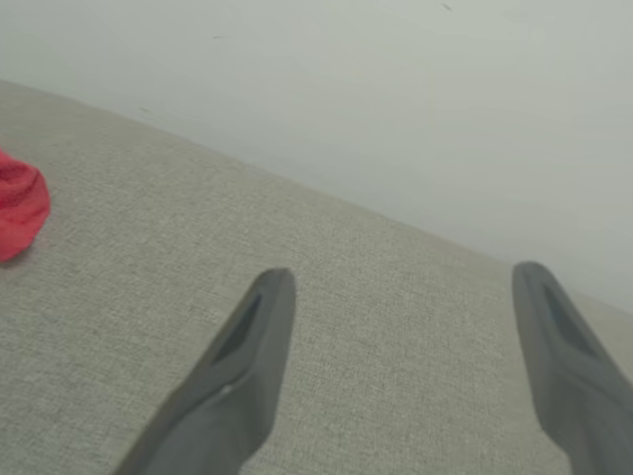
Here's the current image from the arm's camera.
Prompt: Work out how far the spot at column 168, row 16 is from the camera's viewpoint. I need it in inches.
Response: Roughly 24.1 inches from the viewpoint.

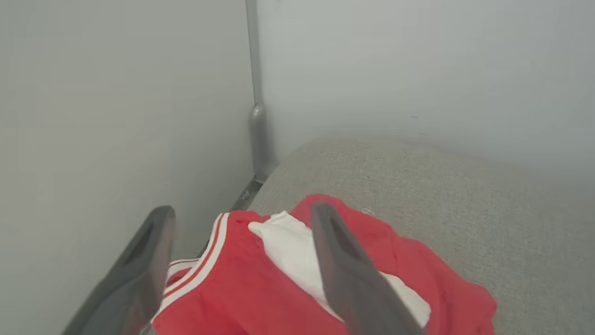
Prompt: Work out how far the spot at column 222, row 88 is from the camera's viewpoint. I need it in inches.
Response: Roughly 21.0 inches from the viewpoint.

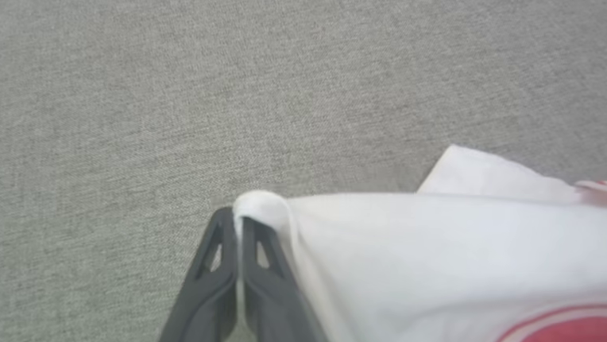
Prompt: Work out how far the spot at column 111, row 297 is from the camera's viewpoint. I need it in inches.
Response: Roughly 5.0 inches from the viewpoint.

